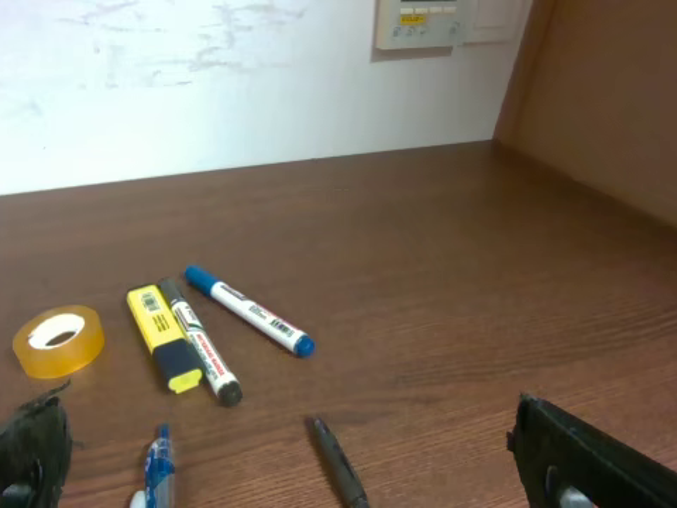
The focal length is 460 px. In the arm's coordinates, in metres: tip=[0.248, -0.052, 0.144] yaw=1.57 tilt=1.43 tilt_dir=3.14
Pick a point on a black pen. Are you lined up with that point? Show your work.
Black pen: at (344, 477)
Going straight down, the gripper lands: below the image
Gap right in the image ~ 0.027 m
Gap up in the image ~ 0.080 m
Image right, in the arm's axes = (cos(yaw), sin(yaw)) = (cos(1.57), sin(1.57)) = (0.001, 1.000)
Image up, in the arm's axes = (-sin(yaw), cos(yaw)) = (-1.000, 0.001)
Move = gap right * image right + gap up * image up = 0.027 * (0.001, 1.000) + 0.080 * (-1.000, 0.001) = (-0.080, 0.027) m
New position = tip + move = (0.248, -0.052) + (-0.080, 0.027) = (0.168, -0.025) m
Length of the move = sqrt((-0.080)**2 + 0.027**2) = 0.084 m
Lined up (within 0.02 m)? 0.084 >= 0.02, so no
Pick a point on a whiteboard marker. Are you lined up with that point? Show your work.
Whiteboard marker: at (291, 337)
Going straight down, the gripper lands: below the image
Gap right in the image ~ -0.003 m
Gap up in the image ~ 0.180 m
Image right, in the arm's axes = (cos(yaw), sin(yaw)) = (cos(1.57), sin(1.57)) = (0.001, 1.000)
Image up, in the arm's axes = (-sin(yaw), cos(yaw)) = (-1.000, 0.001)
Move = gap right * image right + gap up * image up = -0.003 * (0.001, 1.000) + 0.180 * (-1.000, 0.001) = (-0.180, -0.003) m
New position = tip + move = (0.248, -0.052) + (-0.180, -0.003) = (0.068, -0.055) m
Length of the move = sqrt((-0.180)**2 + (-0.003)**2) = 0.180 m
Lined up (within 0.02 m)? 0.180 >= 0.02, so no
